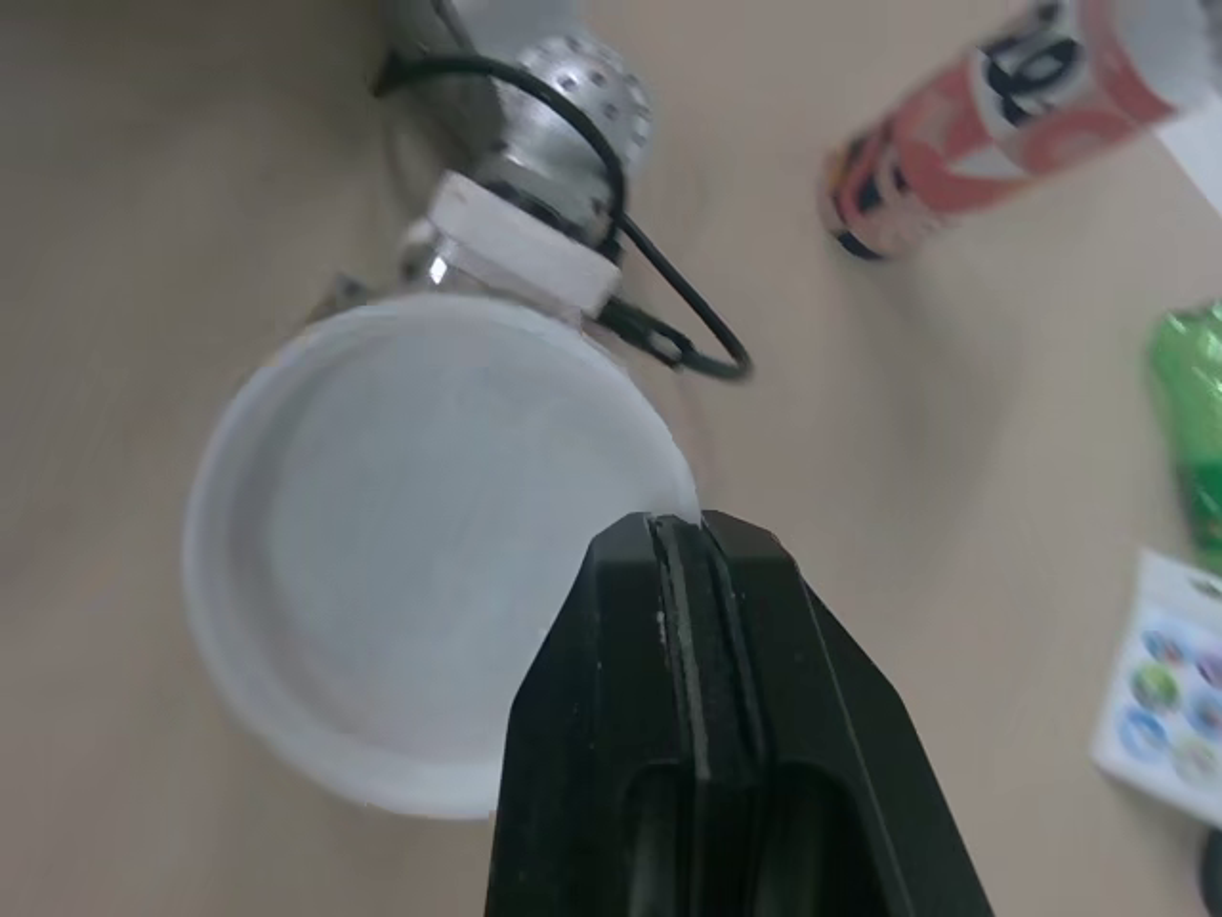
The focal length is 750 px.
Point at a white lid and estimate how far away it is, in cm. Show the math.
Location: (409, 482)
Endpoints: (267, 742), (559, 324)
Apparent size = sqrt((559 - 267)**2 + (742 - 324)**2) = 510 px
Actual size ~ 6.7 cm
Depth = focal length * actual size / apparent size = 750 * 6.7 / 510 = 9.9 cm
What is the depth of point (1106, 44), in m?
0.249
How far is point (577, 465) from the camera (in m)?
0.106
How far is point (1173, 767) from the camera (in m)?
0.407
